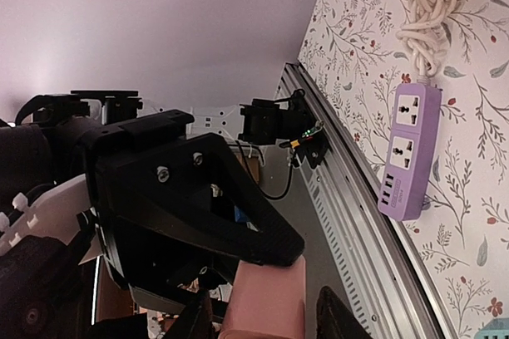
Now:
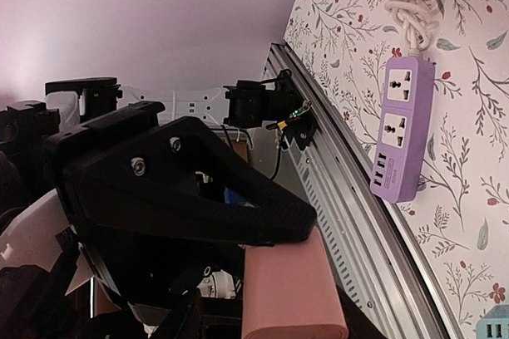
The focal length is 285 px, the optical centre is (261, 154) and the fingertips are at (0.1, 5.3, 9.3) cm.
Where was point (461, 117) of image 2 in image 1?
[464, 141]
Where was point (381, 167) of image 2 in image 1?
[388, 187]
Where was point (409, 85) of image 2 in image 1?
[417, 110]
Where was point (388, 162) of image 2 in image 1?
[395, 182]
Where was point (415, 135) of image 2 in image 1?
[421, 158]
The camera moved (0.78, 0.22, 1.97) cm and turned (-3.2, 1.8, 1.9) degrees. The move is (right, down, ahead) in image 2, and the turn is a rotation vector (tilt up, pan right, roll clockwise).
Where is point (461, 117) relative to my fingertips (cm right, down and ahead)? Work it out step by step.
In image 1: (464, 141)
Lens distortion: too large to triangulate
Depth: about 22.8 cm
Right of the camera: about 19.5 cm
Down from the camera: about -3.6 cm
Offset = (right, down, depth) - fingertips = (19.5, -3.6, 22.8) - (0.1, 5.3, 9.3) = (19.4, -8.9, 13.5) cm
Between the fingers? no
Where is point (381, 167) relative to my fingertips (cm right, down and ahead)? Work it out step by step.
In image 1: (388, 187)
Lens distortion: small
Corrected for the turn = (388, 187) rotated by (3.2, -1.8, -1.9) degrees = (378, 167)
Shift in x = 378 - 381 = -3 px, too small to triangulate
Depth: about 30.2 cm
Right of the camera: about 13.6 cm
Down from the camera: about 1.4 cm
Offset = (right, down, depth) - fingertips = (13.6, 1.4, 30.2) - (0.1, 5.3, 9.3) = (13.5, -3.9, 20.9) cm
Between the fingers? no
